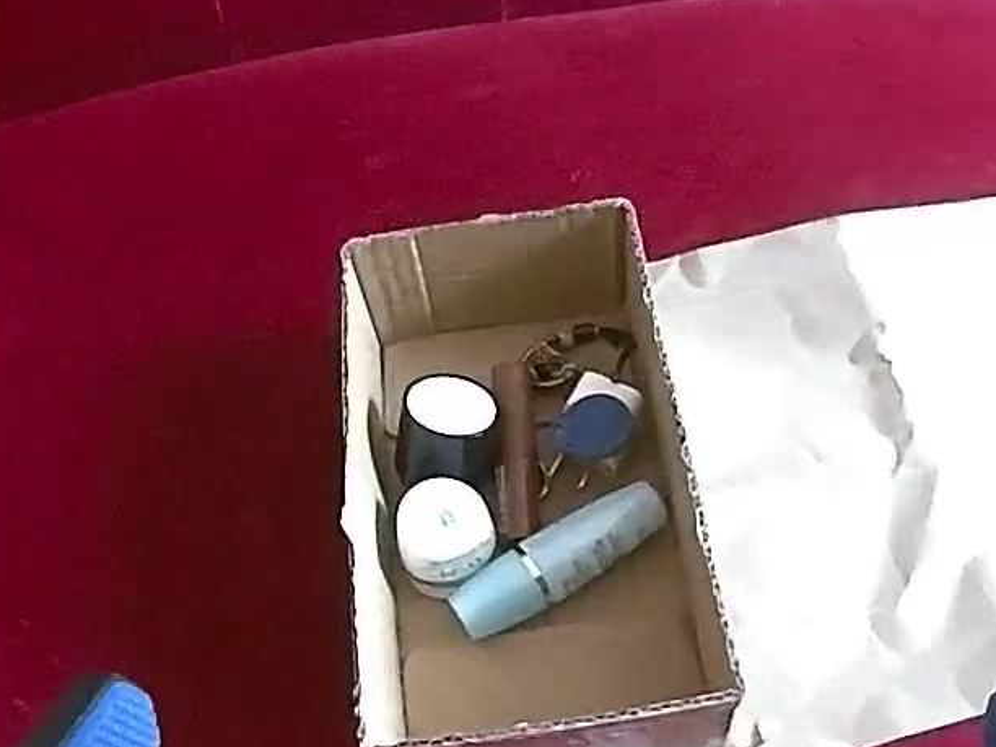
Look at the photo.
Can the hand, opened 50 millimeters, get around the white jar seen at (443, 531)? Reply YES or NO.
YES
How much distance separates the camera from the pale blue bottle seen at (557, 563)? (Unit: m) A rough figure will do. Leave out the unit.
0.36
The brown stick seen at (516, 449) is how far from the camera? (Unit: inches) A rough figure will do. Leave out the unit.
15
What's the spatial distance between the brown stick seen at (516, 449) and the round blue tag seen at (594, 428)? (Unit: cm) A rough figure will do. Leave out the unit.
3
